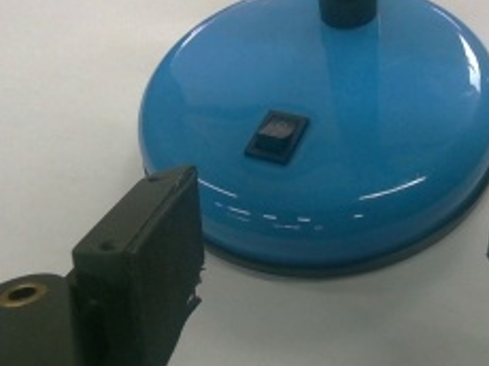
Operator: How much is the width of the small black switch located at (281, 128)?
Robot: 1.3 centimeters.
